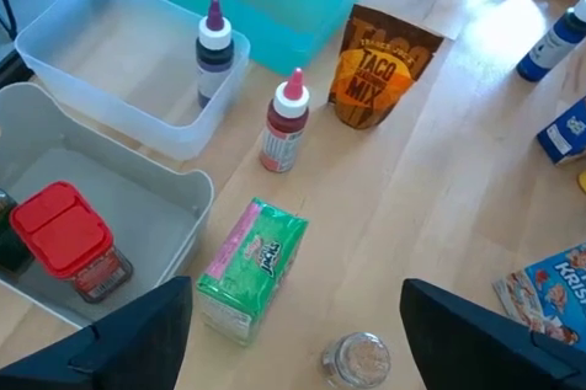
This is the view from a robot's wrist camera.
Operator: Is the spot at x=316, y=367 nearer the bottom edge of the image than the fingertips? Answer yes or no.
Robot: Yes.
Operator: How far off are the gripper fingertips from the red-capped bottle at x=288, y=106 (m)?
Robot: Close to 0.235 m.
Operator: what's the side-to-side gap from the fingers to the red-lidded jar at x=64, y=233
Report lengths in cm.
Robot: Just about 14.1 cm to the left.
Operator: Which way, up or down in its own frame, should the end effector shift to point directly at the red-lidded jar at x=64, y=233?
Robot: You'd move down.
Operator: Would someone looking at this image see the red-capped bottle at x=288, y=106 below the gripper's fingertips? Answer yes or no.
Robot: No.
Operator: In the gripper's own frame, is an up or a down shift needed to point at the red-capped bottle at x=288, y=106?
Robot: It's up in the gripper's frame.
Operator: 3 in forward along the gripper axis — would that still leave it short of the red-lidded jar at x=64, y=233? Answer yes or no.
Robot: Yes
